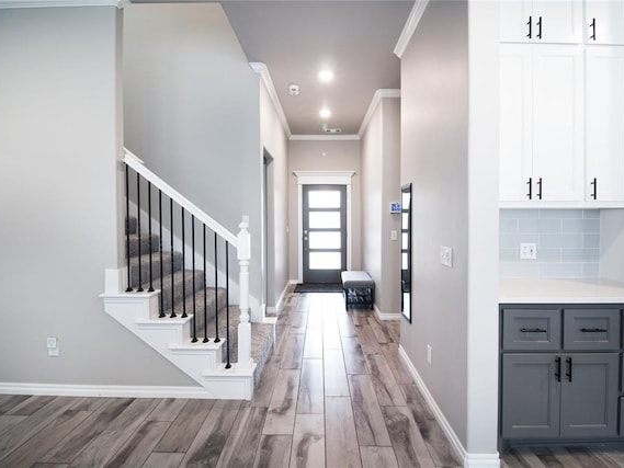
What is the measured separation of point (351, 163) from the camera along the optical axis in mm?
7305

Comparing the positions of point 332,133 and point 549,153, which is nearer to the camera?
point 549,153

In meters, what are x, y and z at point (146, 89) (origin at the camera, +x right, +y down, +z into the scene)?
(-1.85, -1.63, 4.09)

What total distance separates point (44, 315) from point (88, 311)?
35cm

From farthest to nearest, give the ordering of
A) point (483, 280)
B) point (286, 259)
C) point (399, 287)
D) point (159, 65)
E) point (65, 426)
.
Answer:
point (286, 259), point (399, 287), point (159, 65), point (65, 426), point (483, 280)

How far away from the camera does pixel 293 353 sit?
362 centimetres

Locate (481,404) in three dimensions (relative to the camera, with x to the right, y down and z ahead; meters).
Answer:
(0.91, 0.91, 1.91)

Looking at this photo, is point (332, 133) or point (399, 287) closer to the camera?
point (399, 287)

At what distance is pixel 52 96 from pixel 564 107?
3.55 m

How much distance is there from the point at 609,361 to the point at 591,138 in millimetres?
1334

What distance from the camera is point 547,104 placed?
86.5 inches

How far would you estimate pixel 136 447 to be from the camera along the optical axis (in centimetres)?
216

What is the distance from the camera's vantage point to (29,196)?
277cm

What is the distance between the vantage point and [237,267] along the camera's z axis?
13.3 ft

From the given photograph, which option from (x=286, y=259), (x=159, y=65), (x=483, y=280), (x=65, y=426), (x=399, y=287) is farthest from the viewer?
(x=286, y=259)

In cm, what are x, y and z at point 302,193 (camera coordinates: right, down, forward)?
(-19, -83, 738)

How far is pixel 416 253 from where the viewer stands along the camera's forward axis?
9.83 ft

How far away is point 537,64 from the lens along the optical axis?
2.18m

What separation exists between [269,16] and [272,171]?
2306mm

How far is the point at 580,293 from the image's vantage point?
6.82 feet

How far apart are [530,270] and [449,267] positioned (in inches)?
31.6

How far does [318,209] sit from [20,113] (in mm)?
5233

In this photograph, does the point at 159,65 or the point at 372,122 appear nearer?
the point at 159,65
